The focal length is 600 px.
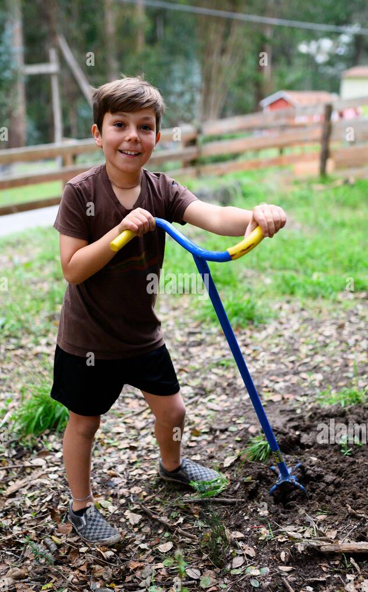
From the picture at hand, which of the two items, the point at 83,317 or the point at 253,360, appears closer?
the point at 83,317

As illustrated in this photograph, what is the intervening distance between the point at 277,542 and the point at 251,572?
16 centimetres

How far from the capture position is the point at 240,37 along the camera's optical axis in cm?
2095

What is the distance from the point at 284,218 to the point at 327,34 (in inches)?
1336

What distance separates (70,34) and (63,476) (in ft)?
73.6

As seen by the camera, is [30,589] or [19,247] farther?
[19,247]

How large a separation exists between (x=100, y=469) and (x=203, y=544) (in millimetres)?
793

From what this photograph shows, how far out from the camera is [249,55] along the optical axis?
2298cm

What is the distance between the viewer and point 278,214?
1849 millimetres

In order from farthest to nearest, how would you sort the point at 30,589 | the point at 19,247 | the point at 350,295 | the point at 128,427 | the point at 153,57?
1. the point at 153,57
2. the point at 19,247
3. the point at 350,295
4. the point at 128,427
5. the point at 30,589

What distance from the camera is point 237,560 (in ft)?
7.08

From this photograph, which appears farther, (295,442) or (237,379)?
(237,379)

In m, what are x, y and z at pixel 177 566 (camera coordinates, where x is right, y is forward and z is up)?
(-0.02, 2.20, -1.00)

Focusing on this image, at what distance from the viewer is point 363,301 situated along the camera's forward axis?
461cm

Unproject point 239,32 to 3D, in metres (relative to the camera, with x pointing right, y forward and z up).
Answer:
(1.91, 20.86, 9.05)

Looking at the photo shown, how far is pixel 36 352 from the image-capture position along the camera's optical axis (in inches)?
158

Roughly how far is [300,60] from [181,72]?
13.3 m

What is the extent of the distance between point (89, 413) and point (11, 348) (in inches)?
80.7

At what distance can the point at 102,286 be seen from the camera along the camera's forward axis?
214 cm

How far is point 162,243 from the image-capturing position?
7.35 feet

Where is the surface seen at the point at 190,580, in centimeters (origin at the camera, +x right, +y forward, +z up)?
(2, 212, -101)

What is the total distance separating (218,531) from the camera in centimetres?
222

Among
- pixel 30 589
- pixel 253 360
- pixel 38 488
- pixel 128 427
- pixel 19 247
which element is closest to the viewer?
pixel 30 589
